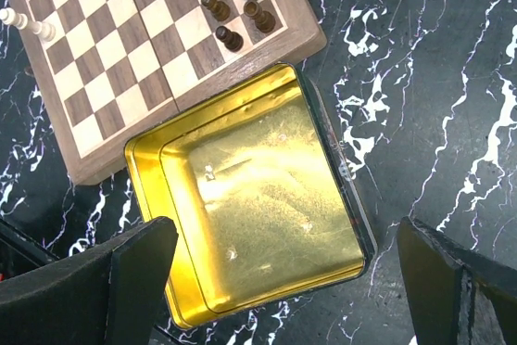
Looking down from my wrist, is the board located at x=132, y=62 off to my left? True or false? true
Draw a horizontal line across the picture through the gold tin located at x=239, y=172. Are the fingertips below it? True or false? true
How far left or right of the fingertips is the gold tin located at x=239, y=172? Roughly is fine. left: 0.05 metres
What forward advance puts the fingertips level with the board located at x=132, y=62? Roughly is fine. approx. 0.25 metres
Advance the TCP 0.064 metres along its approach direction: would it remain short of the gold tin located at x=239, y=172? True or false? true
